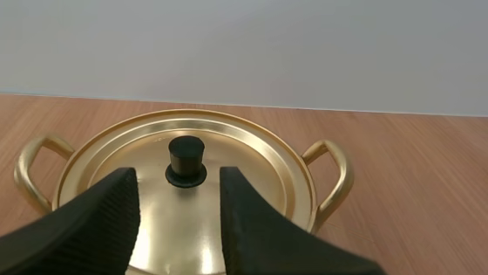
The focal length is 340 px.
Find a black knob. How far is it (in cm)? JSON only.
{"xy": [186, 172], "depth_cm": 21.1}
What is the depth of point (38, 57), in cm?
42.1
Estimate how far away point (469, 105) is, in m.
0.456
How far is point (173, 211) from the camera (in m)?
0.195
